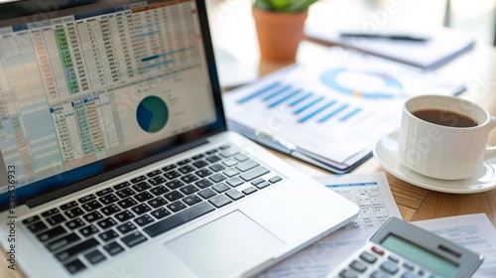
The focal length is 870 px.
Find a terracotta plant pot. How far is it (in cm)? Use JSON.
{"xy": [279, 34], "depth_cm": 128.2}
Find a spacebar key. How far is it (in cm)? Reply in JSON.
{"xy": [179, 218], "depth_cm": 89.2}
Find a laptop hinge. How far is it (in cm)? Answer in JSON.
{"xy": [110, 174], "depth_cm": 95.4}
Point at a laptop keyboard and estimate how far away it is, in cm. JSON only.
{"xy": [146, 207], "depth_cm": 90.2}
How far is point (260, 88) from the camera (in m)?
1.20
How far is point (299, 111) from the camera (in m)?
1.14
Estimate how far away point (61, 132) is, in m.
0.92
